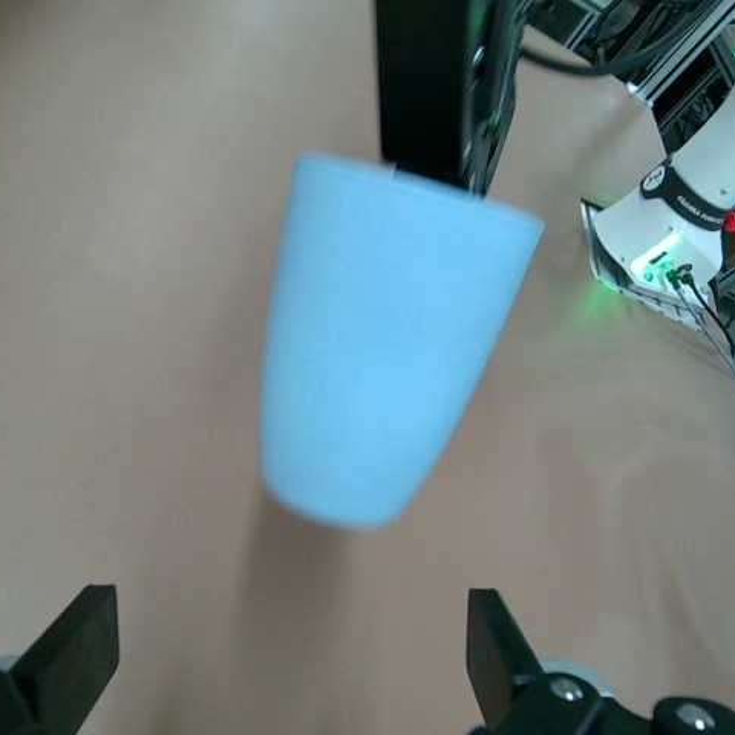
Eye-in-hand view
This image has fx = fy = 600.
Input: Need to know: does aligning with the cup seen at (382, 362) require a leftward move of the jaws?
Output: No.
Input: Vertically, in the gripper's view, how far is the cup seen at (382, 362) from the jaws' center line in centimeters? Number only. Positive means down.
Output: -6.4
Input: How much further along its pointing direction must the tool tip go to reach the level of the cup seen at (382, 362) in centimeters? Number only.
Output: 2.2
